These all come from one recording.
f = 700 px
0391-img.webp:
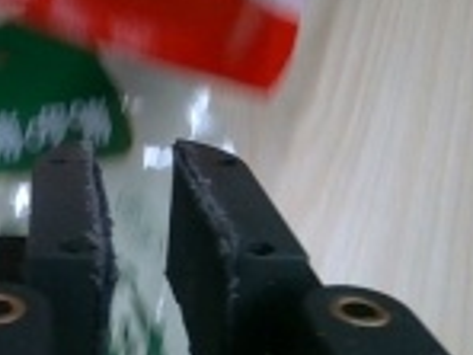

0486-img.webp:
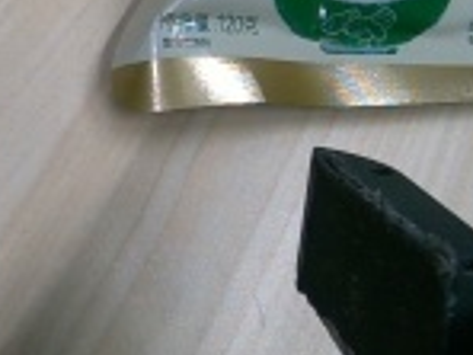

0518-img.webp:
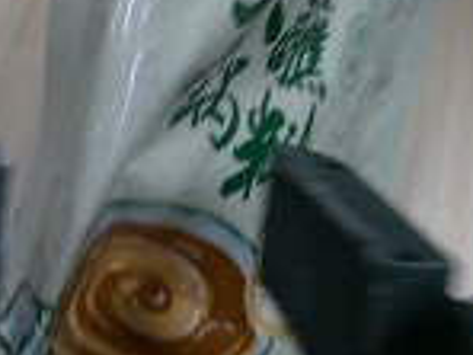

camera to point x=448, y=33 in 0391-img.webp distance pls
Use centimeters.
24.8 cm
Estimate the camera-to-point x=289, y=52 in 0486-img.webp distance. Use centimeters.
15.8 cm
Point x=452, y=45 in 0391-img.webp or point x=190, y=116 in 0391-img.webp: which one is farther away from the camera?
point x=452, y=45 in 0391-img.webp
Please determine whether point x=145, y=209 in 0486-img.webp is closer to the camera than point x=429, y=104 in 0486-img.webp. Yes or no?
yes
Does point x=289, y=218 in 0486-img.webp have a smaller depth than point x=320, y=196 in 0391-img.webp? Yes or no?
yes
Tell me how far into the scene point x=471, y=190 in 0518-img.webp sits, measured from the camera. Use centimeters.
25.0 cm
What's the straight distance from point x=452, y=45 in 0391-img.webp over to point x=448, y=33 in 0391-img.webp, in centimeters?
0.5 cm
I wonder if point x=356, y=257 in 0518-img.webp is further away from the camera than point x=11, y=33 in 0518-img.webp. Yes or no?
no
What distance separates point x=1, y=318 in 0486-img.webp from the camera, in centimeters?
12.8 cm
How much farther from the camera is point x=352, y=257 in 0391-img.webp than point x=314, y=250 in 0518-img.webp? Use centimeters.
10.8 cm
